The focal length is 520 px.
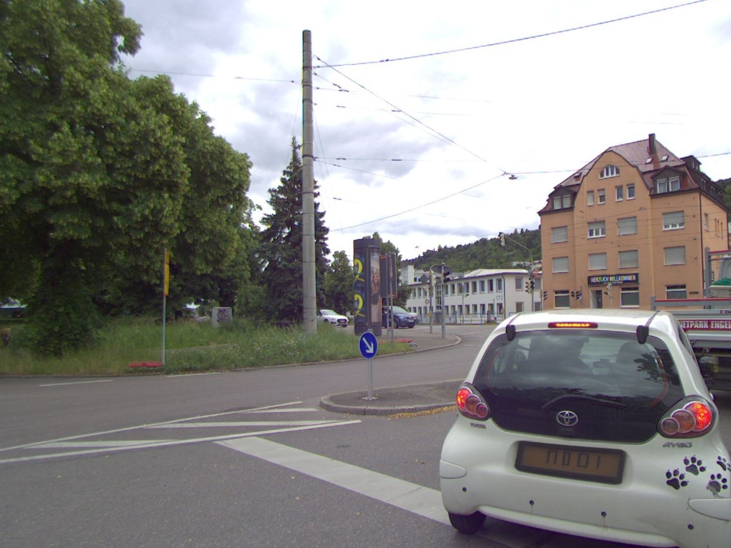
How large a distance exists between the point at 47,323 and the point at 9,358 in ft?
5.08

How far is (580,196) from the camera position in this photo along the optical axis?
5369cm

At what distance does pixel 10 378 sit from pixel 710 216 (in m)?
58.3

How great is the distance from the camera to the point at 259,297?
3189 centimetres

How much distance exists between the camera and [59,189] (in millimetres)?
14446

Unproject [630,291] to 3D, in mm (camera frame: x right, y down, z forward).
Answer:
(26046, 1620, 50120)

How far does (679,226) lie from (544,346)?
5251 centimetres

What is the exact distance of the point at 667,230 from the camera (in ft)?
157

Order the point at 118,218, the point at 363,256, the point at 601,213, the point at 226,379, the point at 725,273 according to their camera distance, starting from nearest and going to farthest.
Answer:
the point at 725,273
the point at 226,379
the point at 118,218
the point at 363,256
the point at 601,213

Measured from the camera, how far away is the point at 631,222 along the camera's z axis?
5026cm

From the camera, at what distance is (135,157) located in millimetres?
15531

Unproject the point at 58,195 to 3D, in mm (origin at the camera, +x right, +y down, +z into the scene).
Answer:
(-8299, -2037, 14657)

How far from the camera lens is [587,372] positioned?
3.74 m

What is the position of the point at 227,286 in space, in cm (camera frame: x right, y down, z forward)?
(-983, 89, 3776)

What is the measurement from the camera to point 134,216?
15669 millimetres

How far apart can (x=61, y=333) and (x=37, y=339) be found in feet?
2.12

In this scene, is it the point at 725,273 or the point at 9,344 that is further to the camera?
the point at 9,344

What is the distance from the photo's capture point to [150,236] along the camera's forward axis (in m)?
16.2

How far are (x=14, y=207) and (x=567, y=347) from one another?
16089 mm

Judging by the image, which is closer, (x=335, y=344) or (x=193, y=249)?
(x=335, y=344)

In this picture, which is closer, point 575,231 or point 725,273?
point 725,273

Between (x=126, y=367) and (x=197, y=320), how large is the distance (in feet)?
64.2

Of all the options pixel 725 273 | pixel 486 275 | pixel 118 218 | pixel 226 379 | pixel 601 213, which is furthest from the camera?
pixel 486 275
